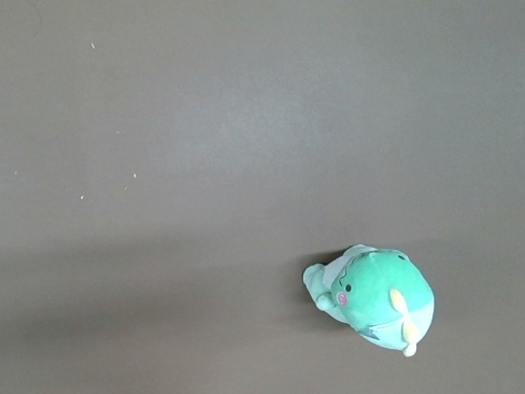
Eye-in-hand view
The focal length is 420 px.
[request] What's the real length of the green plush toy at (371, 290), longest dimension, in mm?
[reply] 149
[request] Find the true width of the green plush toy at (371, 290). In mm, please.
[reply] 98
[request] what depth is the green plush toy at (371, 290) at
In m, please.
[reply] 0.440
